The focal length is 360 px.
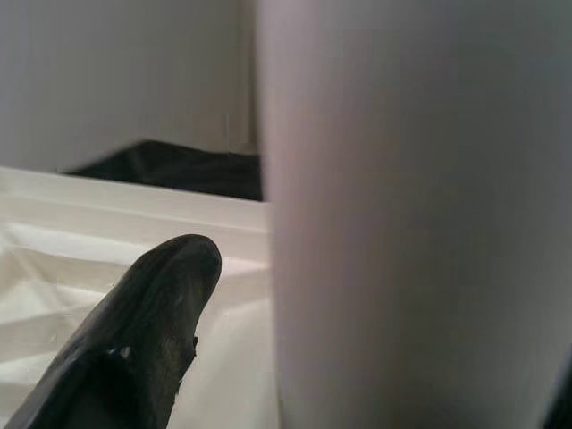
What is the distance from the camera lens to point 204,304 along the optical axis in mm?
87

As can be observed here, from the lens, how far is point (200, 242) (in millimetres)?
88

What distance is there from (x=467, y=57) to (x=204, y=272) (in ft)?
0.25

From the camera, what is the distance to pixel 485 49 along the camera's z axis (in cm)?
7.7

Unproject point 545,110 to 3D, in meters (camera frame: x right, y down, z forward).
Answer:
(0.057, -0.022, 0.079)

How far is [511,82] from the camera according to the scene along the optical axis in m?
0.08

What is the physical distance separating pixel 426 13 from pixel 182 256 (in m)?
0.08

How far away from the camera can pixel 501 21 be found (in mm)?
76

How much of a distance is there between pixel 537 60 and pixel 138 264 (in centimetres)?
9.5

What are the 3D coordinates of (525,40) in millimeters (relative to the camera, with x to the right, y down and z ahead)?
(50, -36, 76)

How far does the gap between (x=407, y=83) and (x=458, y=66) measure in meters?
0.01

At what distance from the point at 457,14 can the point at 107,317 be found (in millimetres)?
93

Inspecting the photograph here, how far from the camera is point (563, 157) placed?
0.276ft

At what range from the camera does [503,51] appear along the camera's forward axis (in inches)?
3.01

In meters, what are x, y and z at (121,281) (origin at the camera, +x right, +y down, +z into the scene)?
(-0.033, 0.014, 0.072)

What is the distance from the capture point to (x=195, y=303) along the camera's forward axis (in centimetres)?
7.9

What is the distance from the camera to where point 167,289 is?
7.0 cm
